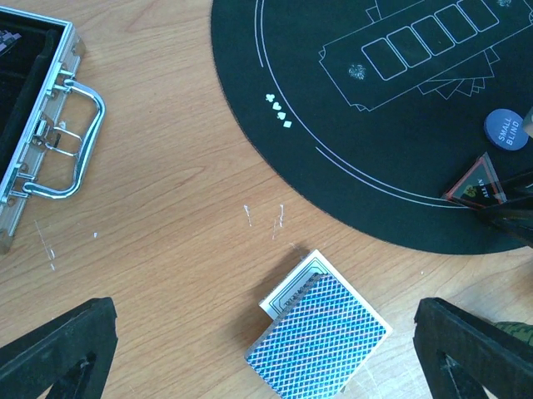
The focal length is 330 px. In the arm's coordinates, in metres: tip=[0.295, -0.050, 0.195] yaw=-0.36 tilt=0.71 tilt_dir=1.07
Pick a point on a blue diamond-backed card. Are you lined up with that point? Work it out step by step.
Blue diamond-backed card: at (310, 352)
Going straight down, the gripper lands at: (241, 300)
Offset right in the picture ≈ 0.050 m
Offset up in the picture ≈ -0.036 m
Picture right, in the arm's axes = (cos(yaw), sin(yaw)) = (cos(-0.36), sin(-0.36)) = (0.936, -0.352)
Picture up, in the arm's axes = (-sin(yaw), cos(yaw)) = (0.352, 0.936)
Move = offset right · picture right + offset up · picture up = 0.050 · (0.936, -0.352) + (-0.036) · (0.352, 0.936) = (0.034, -0.051) m
New position = tip + move = (0.295, -0.050) + (0.034, -0.051) = (0.329, -0.101) m
Length of the move = √(0.034² + (-0.051)²) = 0.061 m
Lined up (within 0.02 m)? 0.061 ≥ 0.02, so no
